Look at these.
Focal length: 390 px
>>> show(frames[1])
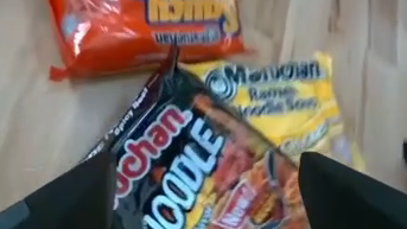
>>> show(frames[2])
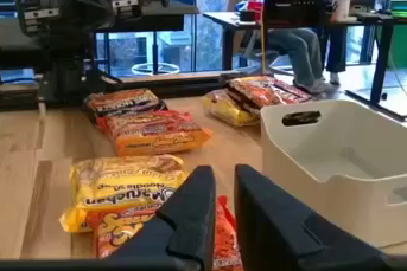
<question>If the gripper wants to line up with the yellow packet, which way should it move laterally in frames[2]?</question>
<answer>left</answer>
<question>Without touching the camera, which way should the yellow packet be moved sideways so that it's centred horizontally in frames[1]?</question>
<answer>left</answer>
